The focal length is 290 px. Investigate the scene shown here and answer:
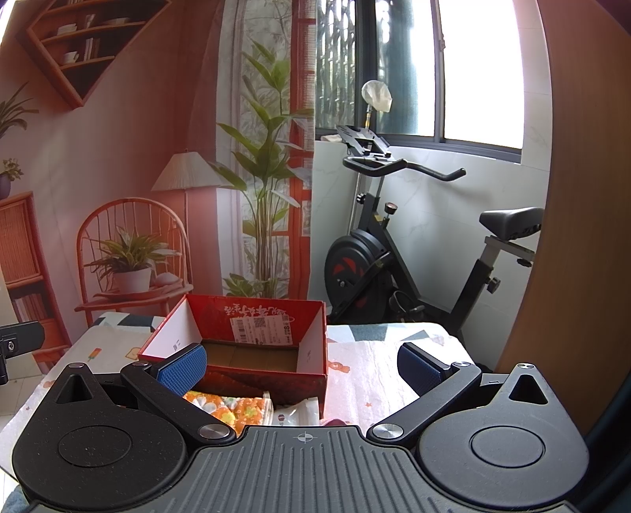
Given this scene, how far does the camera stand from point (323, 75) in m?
1.57

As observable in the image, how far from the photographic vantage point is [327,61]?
1540mm

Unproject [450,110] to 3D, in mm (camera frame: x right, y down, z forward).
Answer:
(761, -851, 1197)

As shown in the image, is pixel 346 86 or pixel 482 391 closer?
pixel 482 391

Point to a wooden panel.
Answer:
(576, 237)

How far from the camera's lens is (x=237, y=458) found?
4.9 centimetres

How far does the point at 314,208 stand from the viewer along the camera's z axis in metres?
1.58

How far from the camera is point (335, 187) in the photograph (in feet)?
5.25

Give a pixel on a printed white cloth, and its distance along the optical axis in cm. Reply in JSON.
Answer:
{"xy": [379, 355], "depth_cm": 64.9}

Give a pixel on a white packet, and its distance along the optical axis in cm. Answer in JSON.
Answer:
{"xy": [296, 412], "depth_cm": 39.6}

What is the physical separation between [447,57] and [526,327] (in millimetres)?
1421

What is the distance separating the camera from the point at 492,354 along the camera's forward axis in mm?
1051

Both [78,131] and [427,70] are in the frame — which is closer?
[78,131]

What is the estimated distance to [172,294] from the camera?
1.03 metres

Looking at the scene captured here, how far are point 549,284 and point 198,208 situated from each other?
1.03 metres

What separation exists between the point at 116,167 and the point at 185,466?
3.271 ft

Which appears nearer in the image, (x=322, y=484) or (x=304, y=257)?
(x=322, y=484)

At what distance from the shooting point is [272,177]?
1055mm

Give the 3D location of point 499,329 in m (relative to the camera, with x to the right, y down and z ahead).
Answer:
(0.825, 0.220, 1.017)

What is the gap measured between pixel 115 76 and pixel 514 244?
4.531 feet
